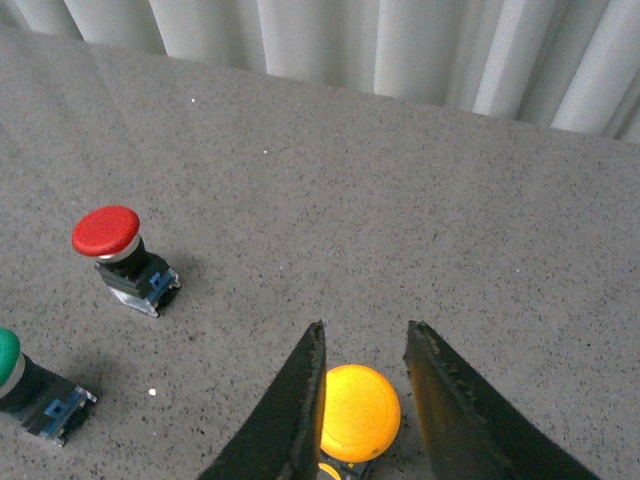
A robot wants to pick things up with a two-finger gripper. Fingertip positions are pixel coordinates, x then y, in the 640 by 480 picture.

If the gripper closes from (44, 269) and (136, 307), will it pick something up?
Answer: No

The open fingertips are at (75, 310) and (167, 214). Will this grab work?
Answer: Yes

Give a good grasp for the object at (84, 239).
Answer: [[79, 284], [168, 233]]

